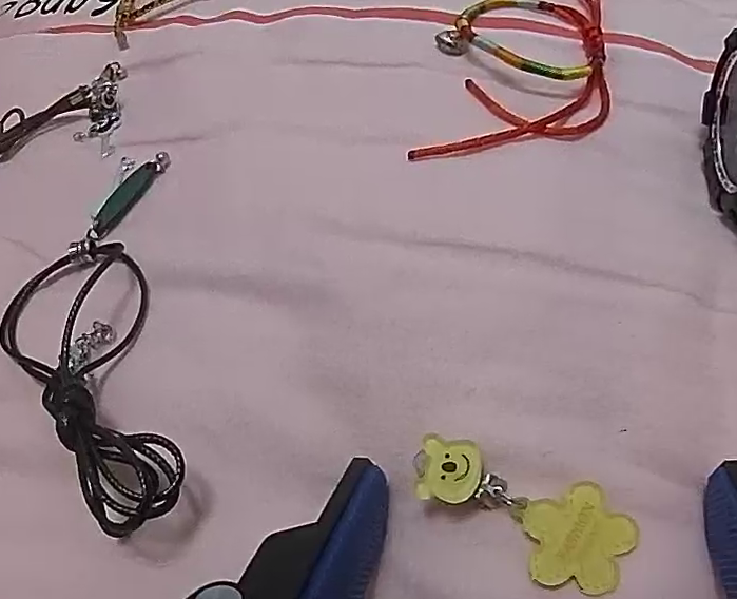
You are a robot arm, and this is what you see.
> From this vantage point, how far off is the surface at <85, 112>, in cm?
About 21.0 centimeters.
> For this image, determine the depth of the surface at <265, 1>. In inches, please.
I'd say 9.0 inches.
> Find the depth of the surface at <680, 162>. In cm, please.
14.6 centimeters, roughly.
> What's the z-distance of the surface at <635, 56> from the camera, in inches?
It's about 6.8 inches away.
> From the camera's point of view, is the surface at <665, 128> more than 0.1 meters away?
Yes.
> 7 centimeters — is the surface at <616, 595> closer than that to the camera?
No.
